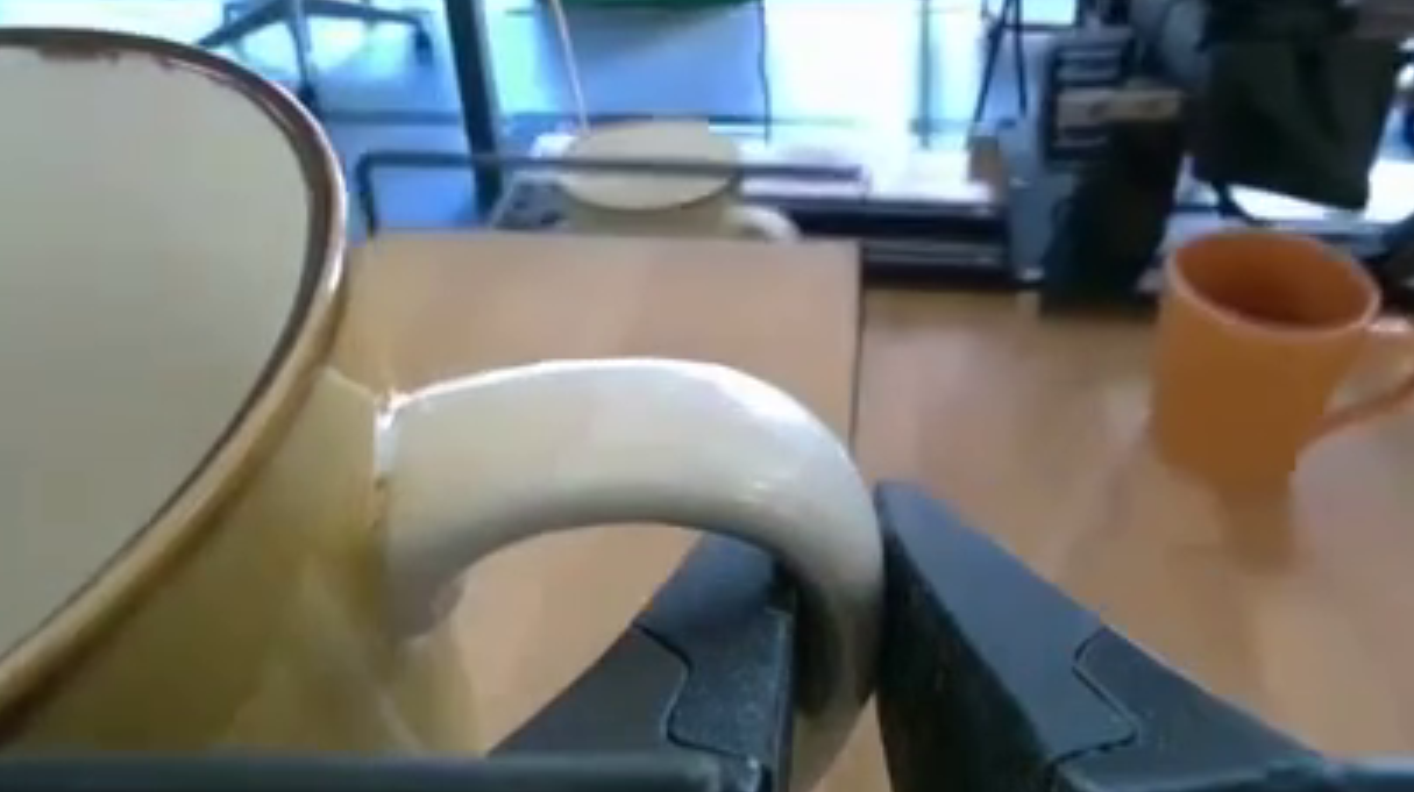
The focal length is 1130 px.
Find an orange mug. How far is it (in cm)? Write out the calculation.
Position in the image: (1272, 364)
Opposite edges: (1286, 479), (1300, 235)
Size in pixels = √((1300 - 1286)² + (479 - 235)²) = 244 px
Real size ≈ 11.6 cm
Depth = focal length × real size / size in pixels = 1130 × 11.6 / 244 = 53.7 cm
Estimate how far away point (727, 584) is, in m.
0.082
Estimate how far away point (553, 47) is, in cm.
296.7
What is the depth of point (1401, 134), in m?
0.442
